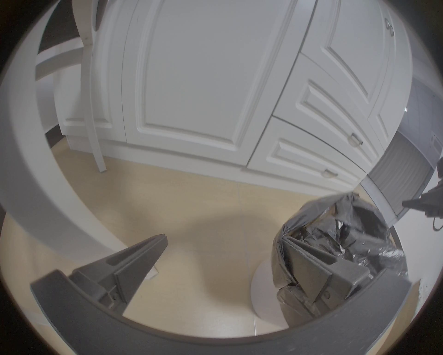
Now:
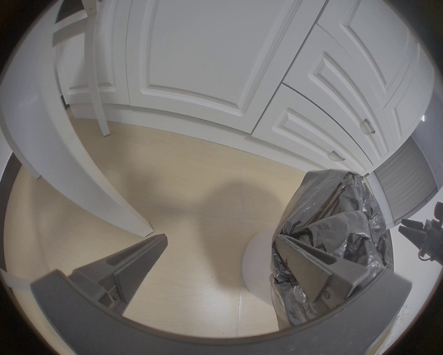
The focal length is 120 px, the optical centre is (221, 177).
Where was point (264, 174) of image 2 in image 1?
[262, 203]
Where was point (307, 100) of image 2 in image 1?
[296, 128]
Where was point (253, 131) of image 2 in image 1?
[248, 163]
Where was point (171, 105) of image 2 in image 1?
[168, 143]
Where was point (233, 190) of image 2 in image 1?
[235, 224]
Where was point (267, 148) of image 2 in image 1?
[263, 177]
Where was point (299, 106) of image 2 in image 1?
[290, 135]
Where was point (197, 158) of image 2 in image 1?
[196, 194]
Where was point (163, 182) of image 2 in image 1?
[164, 222]
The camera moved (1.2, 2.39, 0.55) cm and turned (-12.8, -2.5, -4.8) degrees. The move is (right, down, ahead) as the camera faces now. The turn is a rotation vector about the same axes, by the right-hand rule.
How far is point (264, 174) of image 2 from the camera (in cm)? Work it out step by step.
Match in image 1: (262, 203)
Lens distortion: small
Without the rotation = (262, 203) rotated by (12.8, 2.5, 4.8) degrees = (266, 180)
Parallax in y = 180 - 174 = 6 px, too small to triangulate
Estimated depth ≈ 41.5 cm
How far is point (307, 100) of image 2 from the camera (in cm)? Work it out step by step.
Match in image 1: (296, 128)
Lens distortion: too large to triangulate
Estimated depth ≈ 24.8 cm
